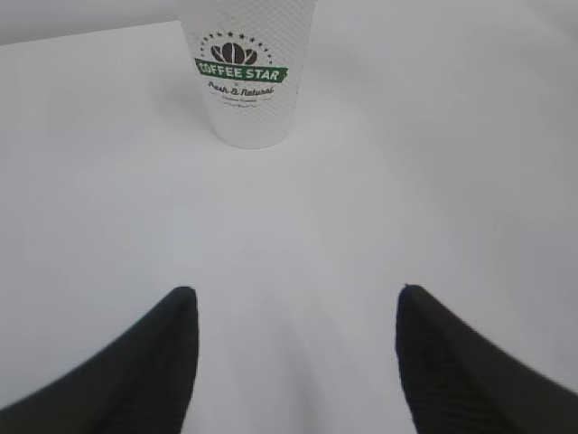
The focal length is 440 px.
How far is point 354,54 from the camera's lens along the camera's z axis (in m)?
0.40

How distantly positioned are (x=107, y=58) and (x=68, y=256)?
0.707 feet

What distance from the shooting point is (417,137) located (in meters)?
0.32

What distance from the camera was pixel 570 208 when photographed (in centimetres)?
27.0

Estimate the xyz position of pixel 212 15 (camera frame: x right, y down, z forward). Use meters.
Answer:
(-0.040, -0.097, 0.232)

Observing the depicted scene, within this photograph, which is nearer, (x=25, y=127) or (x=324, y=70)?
(x=25, y=127)

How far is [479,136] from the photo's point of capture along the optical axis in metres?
0.32

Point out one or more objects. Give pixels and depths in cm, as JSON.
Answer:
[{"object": "cup", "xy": [247, 77], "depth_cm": 26.0}]

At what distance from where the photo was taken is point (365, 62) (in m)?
0.39

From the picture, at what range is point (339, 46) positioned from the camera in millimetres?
409

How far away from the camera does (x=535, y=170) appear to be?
29.4 centimetres

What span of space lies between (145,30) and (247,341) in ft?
1.10

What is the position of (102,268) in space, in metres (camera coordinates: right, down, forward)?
(-0.097, 0.034, 0.233)

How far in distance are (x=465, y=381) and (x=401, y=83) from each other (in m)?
0.32

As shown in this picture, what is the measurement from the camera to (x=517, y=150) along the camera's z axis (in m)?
0.31

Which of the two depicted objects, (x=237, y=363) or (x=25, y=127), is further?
(x=25, y=127)

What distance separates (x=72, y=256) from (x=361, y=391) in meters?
0.16

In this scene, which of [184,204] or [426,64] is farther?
[426,64]
